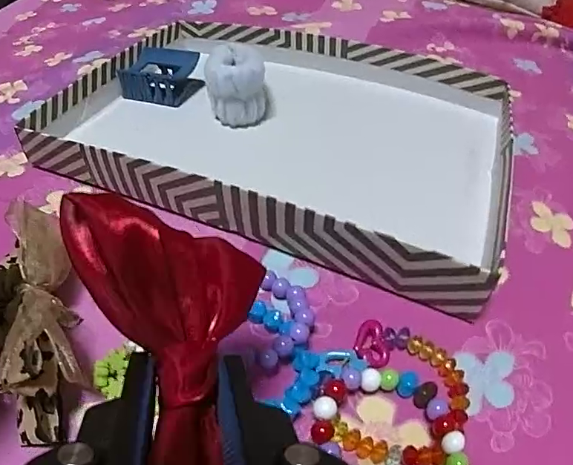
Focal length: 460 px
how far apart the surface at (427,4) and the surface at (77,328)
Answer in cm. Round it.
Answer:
63
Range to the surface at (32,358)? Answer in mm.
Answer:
160
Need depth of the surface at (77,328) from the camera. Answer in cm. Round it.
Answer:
21
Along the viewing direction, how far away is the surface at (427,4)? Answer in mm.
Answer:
589
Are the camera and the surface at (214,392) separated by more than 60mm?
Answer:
Yes
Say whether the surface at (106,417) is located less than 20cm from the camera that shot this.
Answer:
Yes
